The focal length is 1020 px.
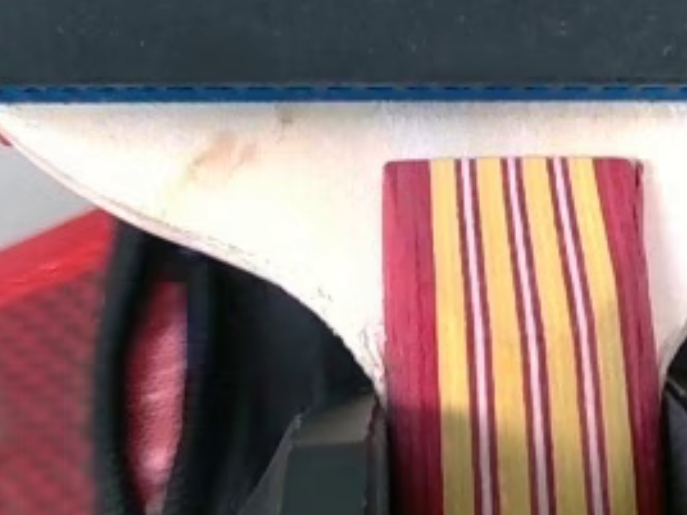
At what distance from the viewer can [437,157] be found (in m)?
0.100

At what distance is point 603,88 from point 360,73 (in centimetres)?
2.4

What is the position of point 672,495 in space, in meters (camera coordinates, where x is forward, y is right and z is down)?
(0.082, 0.028, 0.020)

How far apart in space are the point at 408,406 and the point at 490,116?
32mm

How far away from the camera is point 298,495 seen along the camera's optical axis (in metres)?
0.072

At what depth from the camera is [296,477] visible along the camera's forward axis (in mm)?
74

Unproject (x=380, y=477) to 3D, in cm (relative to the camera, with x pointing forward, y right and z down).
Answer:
(8.1, 0.3, 1.8)

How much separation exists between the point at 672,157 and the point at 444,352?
0.033 metres

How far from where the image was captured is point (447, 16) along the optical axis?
4.04 inches

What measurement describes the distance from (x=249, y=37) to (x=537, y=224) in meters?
0.034

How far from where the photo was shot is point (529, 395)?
83 mm

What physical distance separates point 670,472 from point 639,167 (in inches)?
1.23

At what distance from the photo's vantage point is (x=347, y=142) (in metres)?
0.101

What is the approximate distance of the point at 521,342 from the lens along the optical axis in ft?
0.279

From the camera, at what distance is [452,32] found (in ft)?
0.335

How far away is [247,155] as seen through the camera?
3.94 inches

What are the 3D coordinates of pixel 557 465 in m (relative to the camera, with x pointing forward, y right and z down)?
(0.080, 0.017, 0.017)

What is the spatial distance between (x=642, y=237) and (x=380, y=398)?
29 mm
